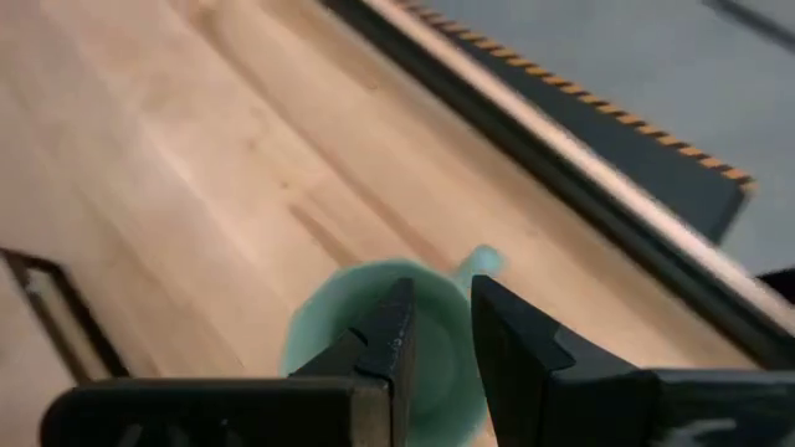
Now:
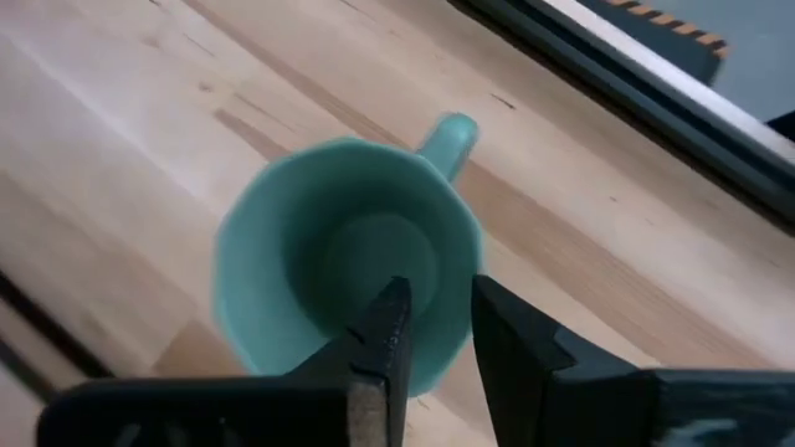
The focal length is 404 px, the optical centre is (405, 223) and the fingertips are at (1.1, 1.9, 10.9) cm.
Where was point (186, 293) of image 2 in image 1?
[238, 357]
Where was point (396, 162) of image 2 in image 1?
[434, 281]
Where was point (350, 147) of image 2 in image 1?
[402, 265]
